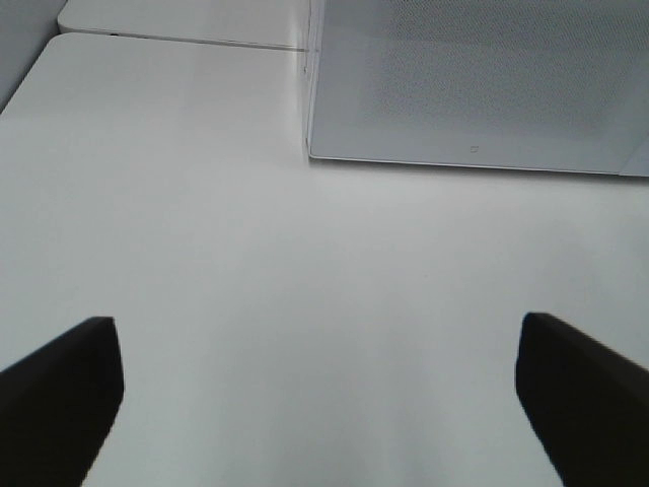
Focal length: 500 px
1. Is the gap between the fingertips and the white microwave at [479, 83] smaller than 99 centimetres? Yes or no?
yes
